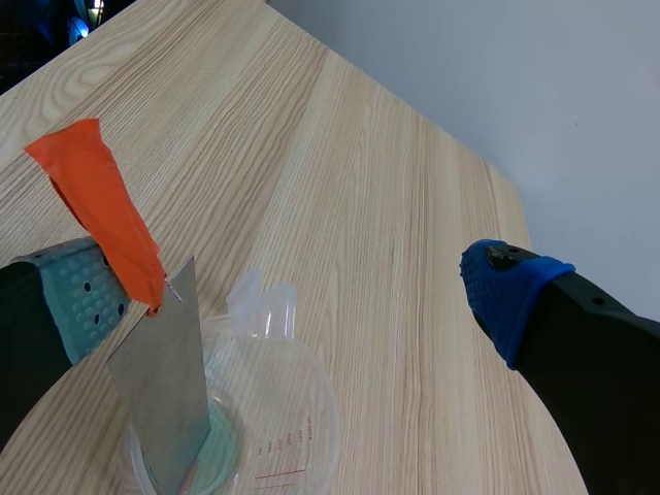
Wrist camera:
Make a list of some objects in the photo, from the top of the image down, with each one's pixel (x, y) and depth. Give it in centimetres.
- orange tape: [80, 167], 8.2 cm
- clear plastic container: [274, 414], 25.9 cm

